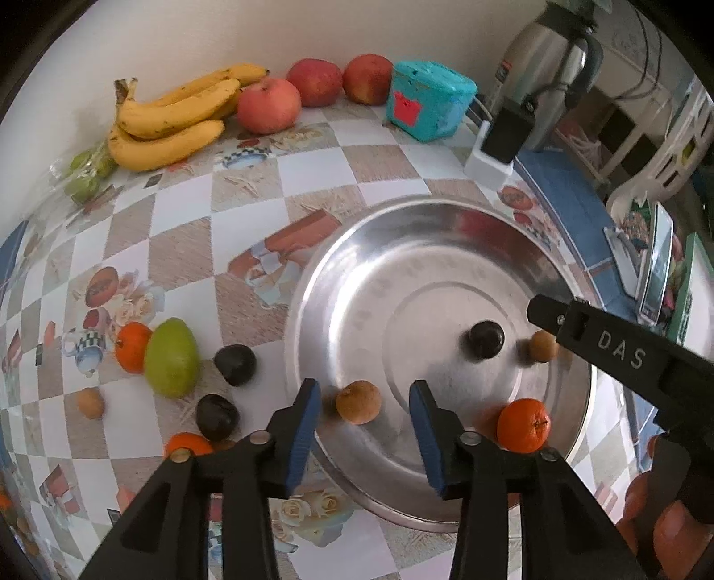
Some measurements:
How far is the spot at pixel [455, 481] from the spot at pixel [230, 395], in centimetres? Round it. roughly 15 cm
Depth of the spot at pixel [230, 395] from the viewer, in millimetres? 160 mm or so.
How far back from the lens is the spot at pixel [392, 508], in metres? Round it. The spot at pixel [392, 508] sits about 0.12 m away.
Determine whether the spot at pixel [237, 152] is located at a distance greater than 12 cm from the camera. Yes.
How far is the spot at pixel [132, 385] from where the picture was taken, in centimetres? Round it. Looks like 15 cm.
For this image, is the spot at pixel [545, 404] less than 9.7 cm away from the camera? No.
